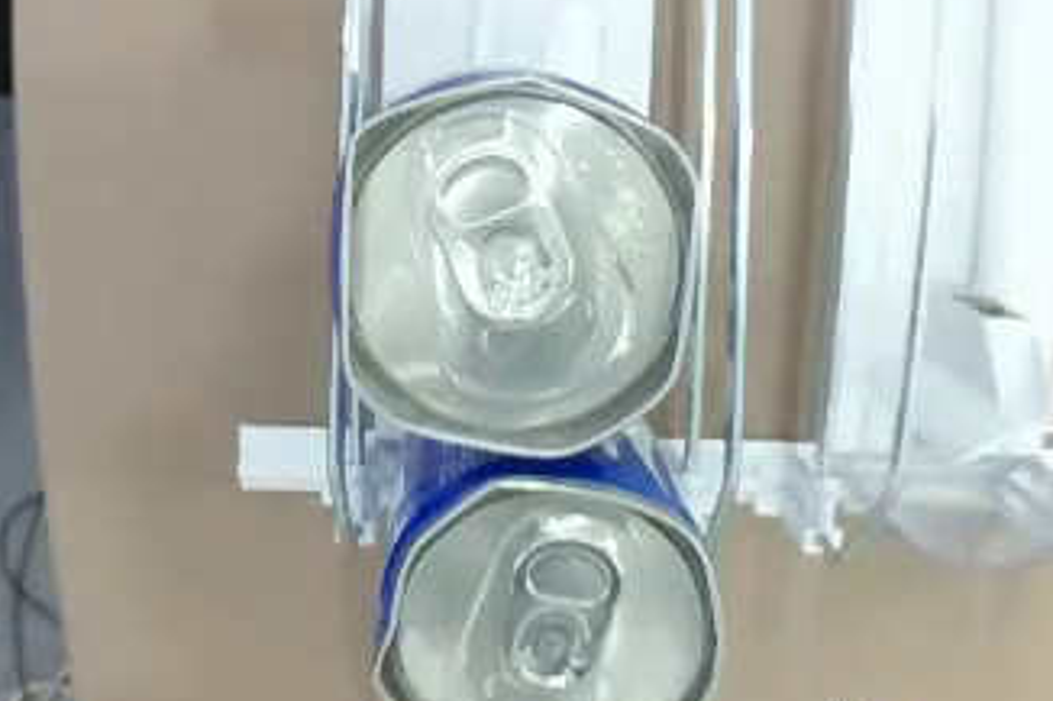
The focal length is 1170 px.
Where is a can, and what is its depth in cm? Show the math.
Location: (550, 599)
Endpoints: (379, 627), (718, 608)
Size in pixels = √((718 − 379)² + (627 − 608)²) = 340 px
Physical size ≈ 4.9 cm
Distance = focal length × physical size ÷ size in pixels = 1170 × 4.9 ÷ 340 = 16.9 cm
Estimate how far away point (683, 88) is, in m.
0.278
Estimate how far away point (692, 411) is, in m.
0.292
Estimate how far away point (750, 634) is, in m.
0.321
